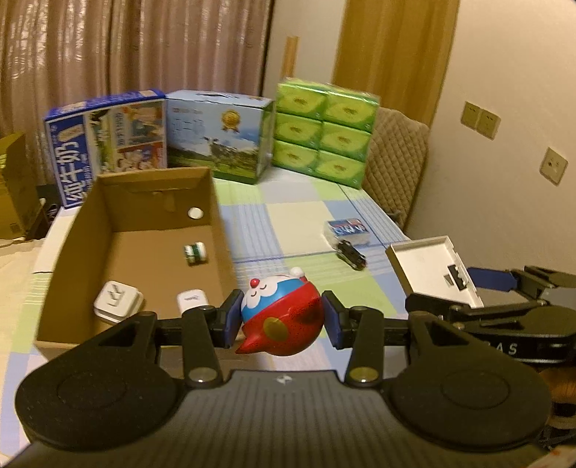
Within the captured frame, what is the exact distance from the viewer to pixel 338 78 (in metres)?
0.755

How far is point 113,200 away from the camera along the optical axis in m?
0.428

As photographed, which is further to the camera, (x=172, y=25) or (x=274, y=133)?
(x=172, y=25)

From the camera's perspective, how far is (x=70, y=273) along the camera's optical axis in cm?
26.5

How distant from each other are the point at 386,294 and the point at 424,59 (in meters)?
0.885

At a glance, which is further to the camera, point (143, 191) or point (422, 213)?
point (422, 213)

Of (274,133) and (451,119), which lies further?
(451,119)

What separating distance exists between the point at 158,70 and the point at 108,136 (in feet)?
3.546

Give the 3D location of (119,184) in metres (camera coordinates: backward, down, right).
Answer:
(-0.412, -0.086, -0.296)

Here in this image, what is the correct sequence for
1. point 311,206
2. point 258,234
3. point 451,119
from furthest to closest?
point 451,119
point 311,206
point 258,234

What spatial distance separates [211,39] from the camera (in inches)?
45.84

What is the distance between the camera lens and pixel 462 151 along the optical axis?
86.7 centimetres

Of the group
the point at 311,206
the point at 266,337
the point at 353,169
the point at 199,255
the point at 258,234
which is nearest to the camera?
the point at 266,337

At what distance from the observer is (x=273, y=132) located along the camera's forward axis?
0.720m

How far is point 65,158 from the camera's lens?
1.390ft

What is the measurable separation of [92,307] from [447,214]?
116.0cm

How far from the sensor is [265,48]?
128.0 cm

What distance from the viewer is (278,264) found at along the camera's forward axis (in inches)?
18.97

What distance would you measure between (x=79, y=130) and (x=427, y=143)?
120.6cm

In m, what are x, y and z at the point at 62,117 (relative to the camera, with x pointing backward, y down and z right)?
(-0.372, -0.231, -0.450)

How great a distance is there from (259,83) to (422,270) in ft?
4.980

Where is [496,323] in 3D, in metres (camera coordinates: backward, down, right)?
(-0.112, 0.050, 0.114)

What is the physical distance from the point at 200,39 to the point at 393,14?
1024 mm
